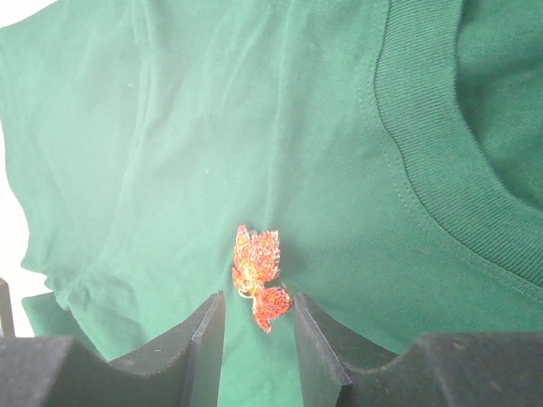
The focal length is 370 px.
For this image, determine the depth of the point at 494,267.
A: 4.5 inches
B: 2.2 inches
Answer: A
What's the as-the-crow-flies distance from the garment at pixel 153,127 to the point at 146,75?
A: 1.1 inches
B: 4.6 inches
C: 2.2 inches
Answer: A
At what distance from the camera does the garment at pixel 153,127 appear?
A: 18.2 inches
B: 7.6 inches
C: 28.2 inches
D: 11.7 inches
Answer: B
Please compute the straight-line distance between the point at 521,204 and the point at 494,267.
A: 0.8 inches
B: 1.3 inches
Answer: A
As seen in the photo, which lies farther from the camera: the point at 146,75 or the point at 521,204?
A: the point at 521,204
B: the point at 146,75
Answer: B
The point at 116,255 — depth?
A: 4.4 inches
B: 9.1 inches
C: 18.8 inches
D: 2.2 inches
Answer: B
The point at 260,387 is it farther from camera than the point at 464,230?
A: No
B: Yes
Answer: B
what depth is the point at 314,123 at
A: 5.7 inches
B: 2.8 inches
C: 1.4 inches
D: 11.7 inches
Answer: A
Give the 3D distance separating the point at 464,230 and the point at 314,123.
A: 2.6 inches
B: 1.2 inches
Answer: A
